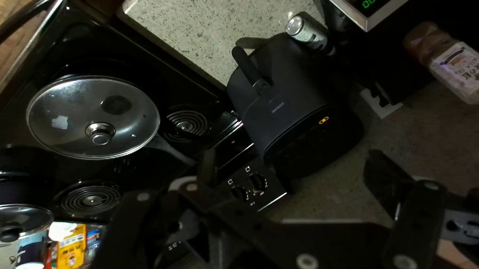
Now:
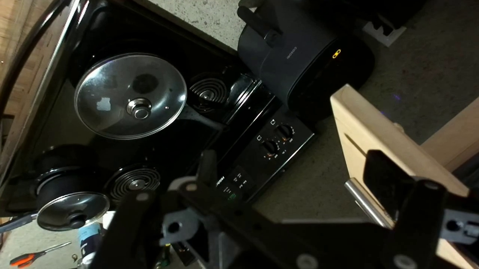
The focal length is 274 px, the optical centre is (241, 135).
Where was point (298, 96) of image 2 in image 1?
[275, 153]
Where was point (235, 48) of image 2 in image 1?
[225, 84]
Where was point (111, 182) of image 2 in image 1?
[64, 193]
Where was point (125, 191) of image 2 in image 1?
[79, 205]
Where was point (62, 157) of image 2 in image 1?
[14, 160]
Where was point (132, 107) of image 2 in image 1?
[93, 130]
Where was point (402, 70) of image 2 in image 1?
[391, 146]
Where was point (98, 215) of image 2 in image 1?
[38, 228]
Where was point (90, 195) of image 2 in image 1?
[32, 208]
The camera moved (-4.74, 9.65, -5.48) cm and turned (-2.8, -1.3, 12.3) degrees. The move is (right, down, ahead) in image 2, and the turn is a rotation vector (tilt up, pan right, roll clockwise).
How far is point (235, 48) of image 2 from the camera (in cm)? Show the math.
Same point in image 1: (225, 84)
Lens distortion: small
Corrected for the turn = (225, 84) rotated by (2.8, 1.3, -12.3) degrees = (219, 74)
Parallax in y = 74 - 48 = 26 px
Pixels from centre = 74 - 135 = -61 px
Depth = (focal length × move down - pixels from centre × move ahead) / parallax = (274 × 9.65 - (-61) × (-5.48)) / 26 = (2644.1 - 334.28) / 26 = 2309.82 / 26 = 88.8 cm
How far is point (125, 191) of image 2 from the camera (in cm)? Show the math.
Same point in image 1: (79, 205)
Lens distortion: small
Corrected for the turn = (79, 205) rotated by (2.8, 1.3, -12.3) degrees = (106, 221)
Parallax in y = 221 - 191 = 30 px
Pixels from centre = 221 - 135 = 86 px
Depth = (focal length × move down - pixels from centre × move ahead) / parallax = (274 × 9.65 - 86 × (-5.48)) / 30 = (2644.1 - (-471.28)) / 30 = 3115.38 / 30 = 103.8 cm
